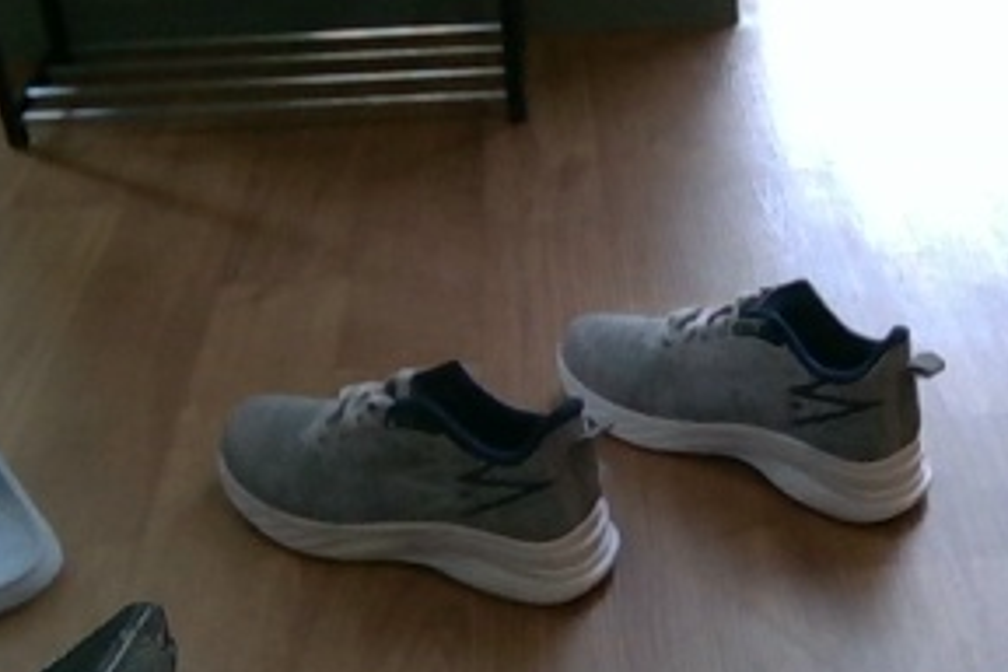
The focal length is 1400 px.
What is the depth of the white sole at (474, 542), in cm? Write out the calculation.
Actual size ≈ 21.1 cm
Opposite edges: (248, 520), (613, 557)
Size in pixels = √((613 - 248)² + (557 - 520)²) = 367 px
Depth = focal length × actual size / size in pixels = 1400 × 21.1 / 367 = 80.5 cm
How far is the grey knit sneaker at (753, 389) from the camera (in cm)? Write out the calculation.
Actual size ≈ 11.1 cm
Opposite edges: (731, 452), (792, 281)
Size in pixels = √((792 - 731)² + (452 - 281)²) = 182 px
Depth = focal length × actual size / size in pixels = 1400 × 11.1 / 182 = 85.4 cm
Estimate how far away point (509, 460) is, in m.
0.747
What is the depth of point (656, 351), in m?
0.884
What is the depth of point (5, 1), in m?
1.422
